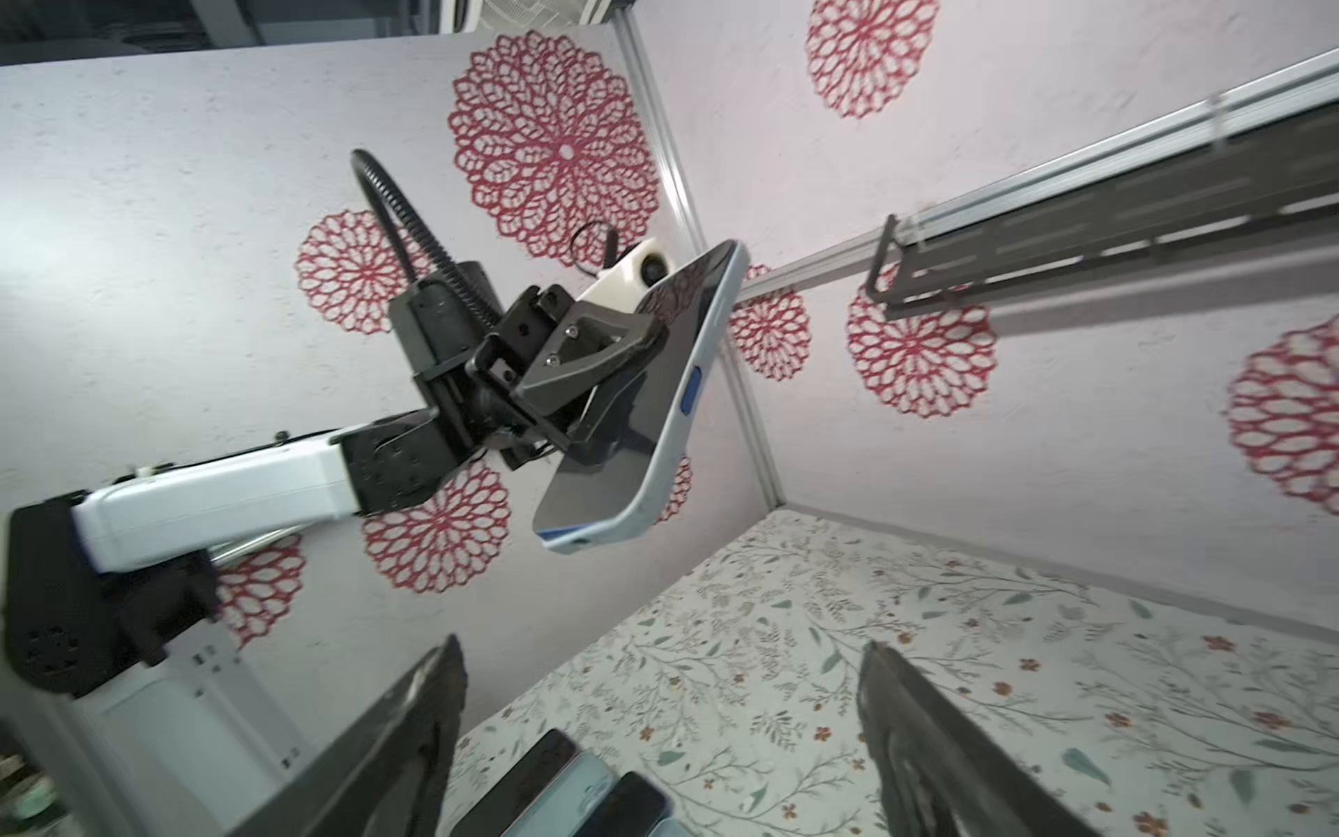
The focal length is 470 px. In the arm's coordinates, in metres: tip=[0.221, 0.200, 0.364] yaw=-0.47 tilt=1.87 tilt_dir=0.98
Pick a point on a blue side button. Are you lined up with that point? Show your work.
Blue side button: at (692, 391)
Going straight down, the gripper lands: below the picture
Gap right in the picture ~ 0.027 m
Gap up in the picture ~ 0.080 m
Picture right, in the arm's axes = (cos(yaw), sin(yaw)) = (cos(-0.47), sin(-0.47)) = (0.892, -0.453)
Picture up, in the arm's axes = (-sin(yaw), cos(yaw)) = (0.453, 0.892)
Move = gap right * picture right + gap up * picture up = 0.027 * (0.892, -0.453) + 0.080 * (0.453, 0.892) = (0.060, 0.059) m
Target = tip + move = (0.221, 0.200) + (0.060, 0.059) = (0.281, 0.259) m
Distance to move = sqrt(0.060**2 + 0.059**2) = 0.084 m
Lined up (within 0.02 m)? 0.084 >= 0.02, so no
